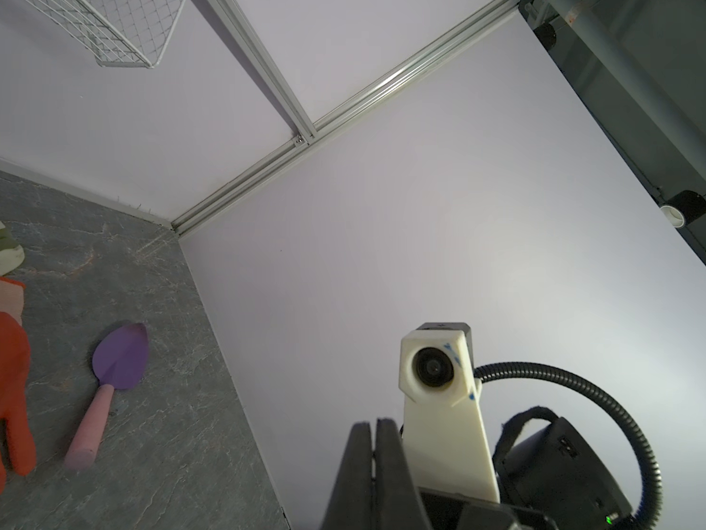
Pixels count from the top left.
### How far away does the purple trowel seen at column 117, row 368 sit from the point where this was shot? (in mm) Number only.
465

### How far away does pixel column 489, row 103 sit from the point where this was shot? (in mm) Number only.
709

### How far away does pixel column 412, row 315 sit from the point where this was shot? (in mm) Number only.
680

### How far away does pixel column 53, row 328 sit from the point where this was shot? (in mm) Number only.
425

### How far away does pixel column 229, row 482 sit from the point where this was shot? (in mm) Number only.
547

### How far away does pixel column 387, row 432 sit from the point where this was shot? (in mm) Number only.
85

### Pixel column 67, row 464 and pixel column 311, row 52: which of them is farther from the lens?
pixel column 311, row 52

